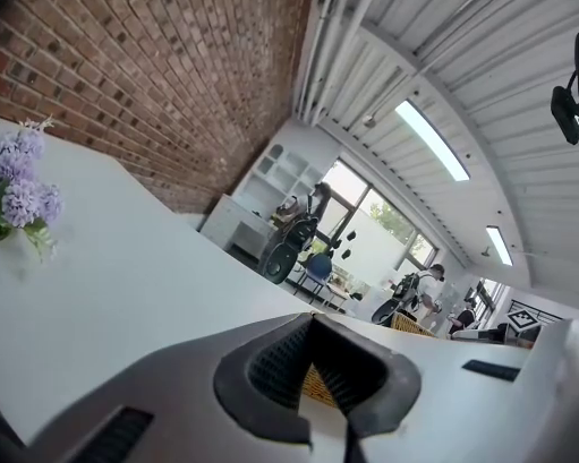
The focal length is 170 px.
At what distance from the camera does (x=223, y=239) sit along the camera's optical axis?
229.4 centimetres

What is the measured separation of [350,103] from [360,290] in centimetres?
362.3

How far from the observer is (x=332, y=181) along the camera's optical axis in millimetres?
3273

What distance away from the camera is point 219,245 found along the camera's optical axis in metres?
2.295

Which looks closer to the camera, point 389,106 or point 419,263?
point 389,106

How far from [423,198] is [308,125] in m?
2.738

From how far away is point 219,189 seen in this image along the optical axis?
2.324 meters

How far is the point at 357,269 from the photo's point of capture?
346.9 centimetres

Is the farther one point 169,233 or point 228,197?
point 228,197

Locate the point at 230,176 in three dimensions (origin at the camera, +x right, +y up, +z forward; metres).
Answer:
(-0.859, 0.795, 2.376)

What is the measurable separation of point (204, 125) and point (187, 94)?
369 millimetres

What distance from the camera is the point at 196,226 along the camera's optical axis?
2244 mm

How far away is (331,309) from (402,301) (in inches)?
56.50

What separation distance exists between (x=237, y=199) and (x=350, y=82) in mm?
2396

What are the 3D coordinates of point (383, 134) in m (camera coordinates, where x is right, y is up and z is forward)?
(1.461, 1.566, 2.250)

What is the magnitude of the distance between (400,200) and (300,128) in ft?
8.157

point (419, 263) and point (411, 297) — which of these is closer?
point (411, 297)

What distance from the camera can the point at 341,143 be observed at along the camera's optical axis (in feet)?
9.387

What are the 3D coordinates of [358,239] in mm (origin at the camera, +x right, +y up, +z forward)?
(1453, -171, 3421)

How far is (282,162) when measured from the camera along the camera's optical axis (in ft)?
8.556

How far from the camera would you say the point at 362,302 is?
3128mm

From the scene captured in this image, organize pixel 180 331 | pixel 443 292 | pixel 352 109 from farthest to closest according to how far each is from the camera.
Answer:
1. pixel 443 292
2. pixel 352 109
3. pixel 180 331

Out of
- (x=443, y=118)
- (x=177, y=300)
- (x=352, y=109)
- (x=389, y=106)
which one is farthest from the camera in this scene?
(x=352, y=109)
